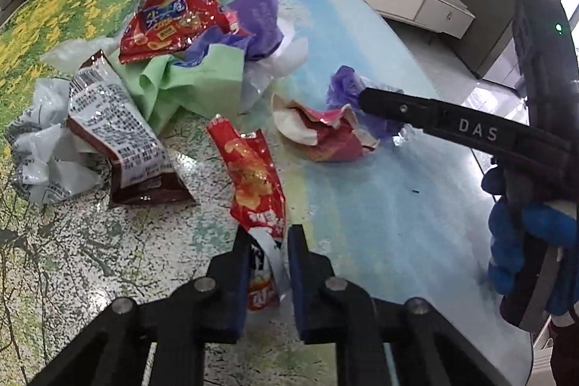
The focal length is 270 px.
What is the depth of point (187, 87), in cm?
14.2
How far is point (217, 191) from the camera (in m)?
0.150
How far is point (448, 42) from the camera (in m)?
1.647
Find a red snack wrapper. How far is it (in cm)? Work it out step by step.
Pixel: (258, 203)
Edge pixels: (231, 214), (284, 202)
Apparent span = √((284 − 231)² + (214 − 202)²) = 54 px
Real span ≈ 2.3 cm
Distance = focal length × real span / apparent span = 270 × 2.3 / 54 = 11.5 cm
